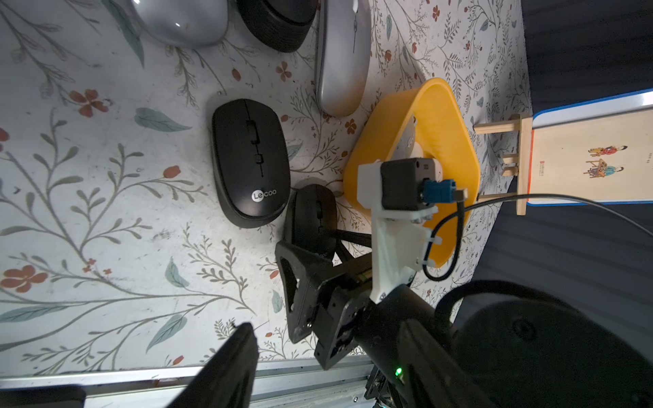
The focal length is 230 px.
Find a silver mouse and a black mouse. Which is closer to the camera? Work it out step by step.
Silver mouse: at (345, 16), depth ≈ 19.5 cm
Black mouse: at (250, 153), depth ≈ 17.1 cm
Depths: 17.1 < 19.5
Answer: black mouse
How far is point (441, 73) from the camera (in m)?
0.341
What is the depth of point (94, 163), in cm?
13.9
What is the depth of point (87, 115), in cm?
13.3
